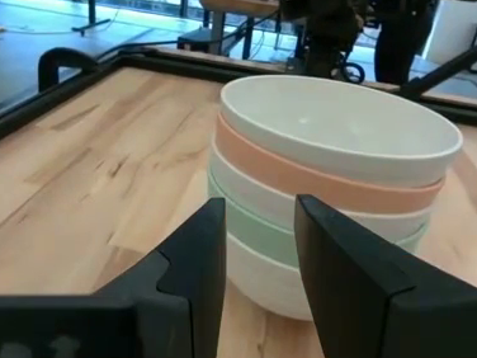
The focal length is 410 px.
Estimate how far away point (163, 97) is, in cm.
65.7
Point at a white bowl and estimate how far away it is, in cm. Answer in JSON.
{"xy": [339, 126], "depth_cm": 31.2}
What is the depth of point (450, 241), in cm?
39.4
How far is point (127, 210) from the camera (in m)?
0.382
